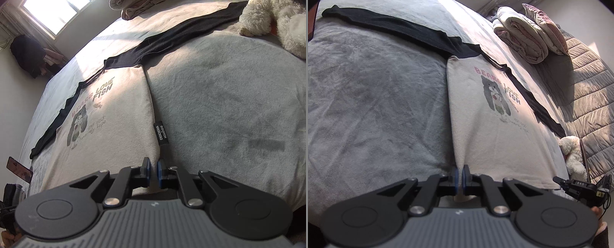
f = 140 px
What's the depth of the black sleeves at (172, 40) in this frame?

approx. 30.9 centimeters

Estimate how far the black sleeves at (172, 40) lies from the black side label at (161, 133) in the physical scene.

approx. 25.8 centimeters

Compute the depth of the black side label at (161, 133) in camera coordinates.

approx. 19.2 centimeters

